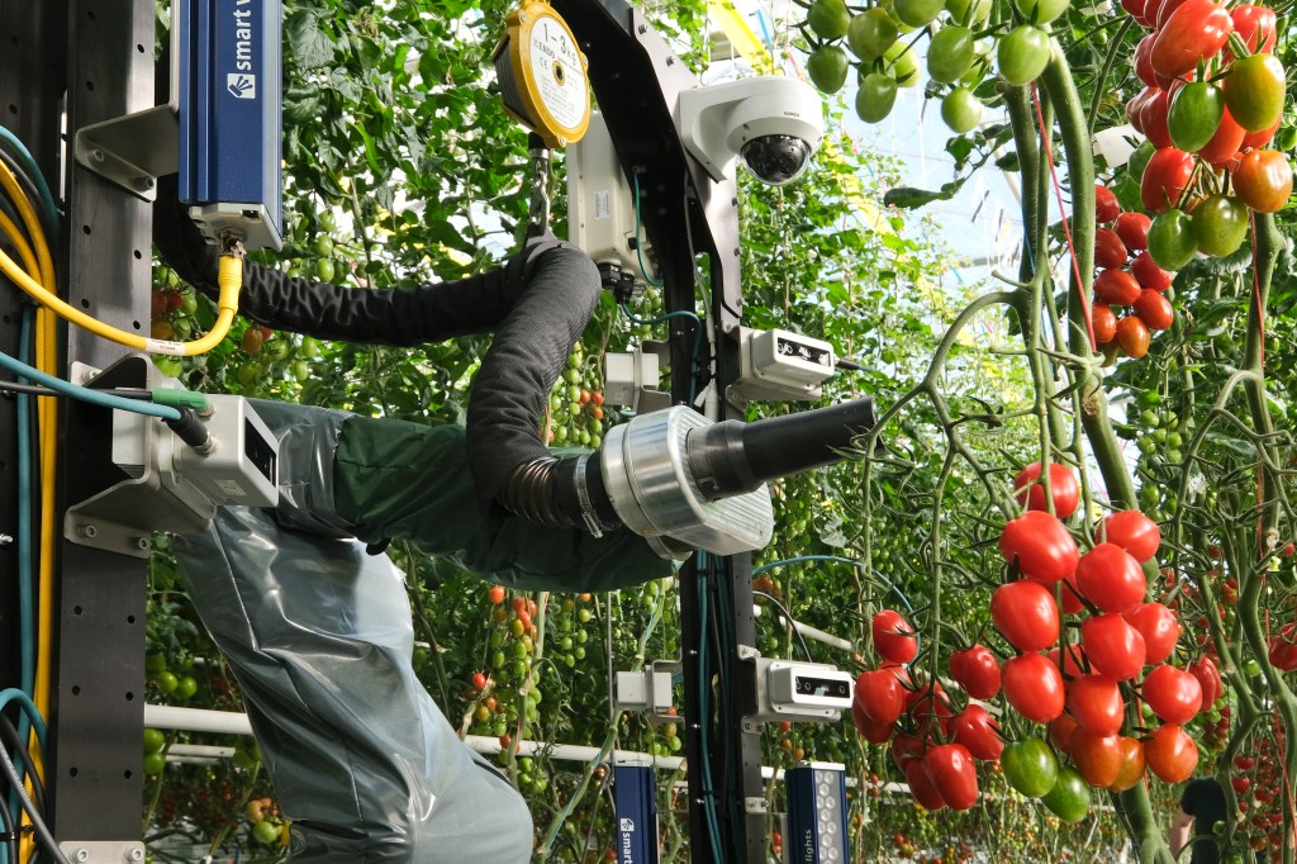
Given 0.8m, is the red tomato near (1039,546) nearer the camera than that?
A: No
B: Yes
A
Answer this for the image: the dome security camera closer to the camera than the gray plastic arm cover near (361,635)?
A: No
B: Yes
A
From the camera, how far is the green tomato near (1255,91)?
A: 0.7m
B: 1.2m
B
